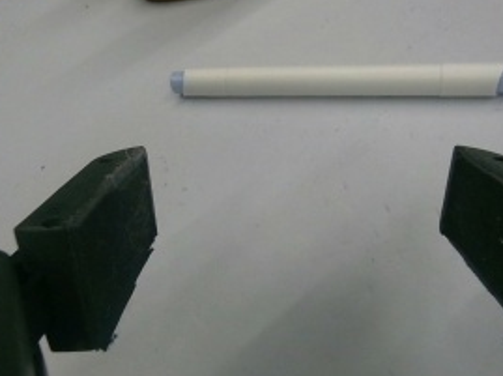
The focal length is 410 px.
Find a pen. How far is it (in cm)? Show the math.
Pixel: (487, 79)
Endpoints: (344, 66), (344, 96)
Span in the image = 96 - 66 = 30 px
Actual span ~ 1.2 cm
Distance from the camera = focal length * actual span / span in the image = 410 * 1.2 / 30 = 16.4 cm
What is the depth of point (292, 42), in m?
0.206
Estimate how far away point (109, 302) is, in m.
0.081
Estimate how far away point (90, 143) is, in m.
0.192
